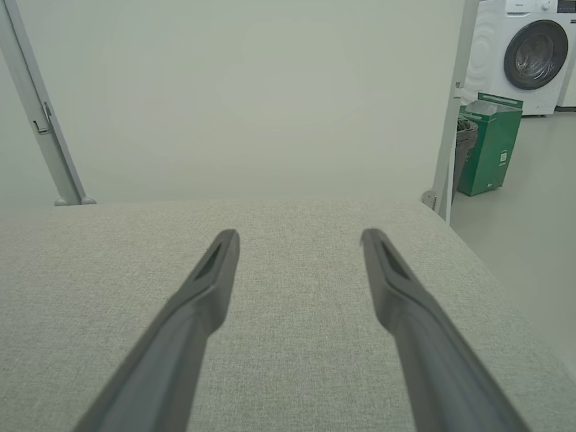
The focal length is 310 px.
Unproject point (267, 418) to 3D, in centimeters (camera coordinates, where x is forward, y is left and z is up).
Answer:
(20.5, 1.3, -13.2)

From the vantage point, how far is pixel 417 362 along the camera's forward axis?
65 mm

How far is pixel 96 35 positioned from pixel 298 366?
0.78 meters

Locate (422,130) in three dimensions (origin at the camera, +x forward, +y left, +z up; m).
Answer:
(0.717, -0.310, 0.197)

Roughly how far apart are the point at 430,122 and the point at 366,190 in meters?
0.21

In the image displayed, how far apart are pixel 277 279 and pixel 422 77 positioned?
58.6cm

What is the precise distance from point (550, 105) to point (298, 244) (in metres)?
2.96

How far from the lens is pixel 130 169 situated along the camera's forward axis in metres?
0.81

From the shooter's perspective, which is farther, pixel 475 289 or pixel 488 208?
pixel 488 208

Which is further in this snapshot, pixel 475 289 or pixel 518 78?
pixel 518 78

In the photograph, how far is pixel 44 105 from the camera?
0.73 m

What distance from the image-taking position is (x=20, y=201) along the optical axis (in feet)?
2.74

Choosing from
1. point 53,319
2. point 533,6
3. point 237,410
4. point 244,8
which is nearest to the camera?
point 237,410

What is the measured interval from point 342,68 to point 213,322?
0.69 m

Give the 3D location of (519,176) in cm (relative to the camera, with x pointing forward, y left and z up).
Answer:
(153.0, -115.1, 19.4)

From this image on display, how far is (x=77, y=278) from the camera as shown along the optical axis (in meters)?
0.32

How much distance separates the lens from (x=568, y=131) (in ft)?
6.77

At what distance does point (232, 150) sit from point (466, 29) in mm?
562

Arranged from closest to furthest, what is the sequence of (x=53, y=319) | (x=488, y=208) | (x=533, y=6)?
(x=53, y=319), (x=488, y=208), (x=533, y=6)

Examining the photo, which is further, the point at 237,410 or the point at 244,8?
the point at 244,8

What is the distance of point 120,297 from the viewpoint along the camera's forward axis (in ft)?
0.97

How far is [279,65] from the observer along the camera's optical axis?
2.194 ft

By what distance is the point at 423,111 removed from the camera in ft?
2.29
